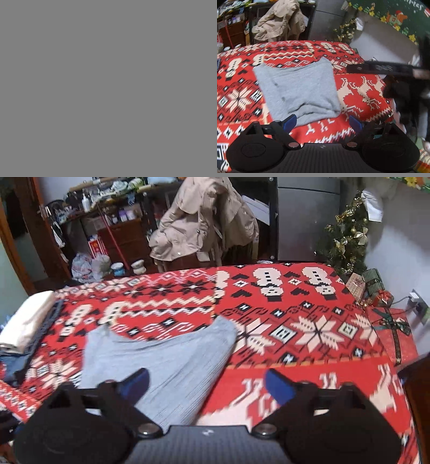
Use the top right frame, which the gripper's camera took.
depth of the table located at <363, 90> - 0.368 m.
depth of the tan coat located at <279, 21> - 0.697 m.
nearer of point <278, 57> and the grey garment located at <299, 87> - The grey garment located at <299, 87>.
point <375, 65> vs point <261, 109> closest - Point <375, 65>.
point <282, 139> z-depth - 0.066 m.
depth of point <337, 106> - 0.274 m.
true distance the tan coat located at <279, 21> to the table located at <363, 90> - 0.947 m.
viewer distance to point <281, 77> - 0.282 m.
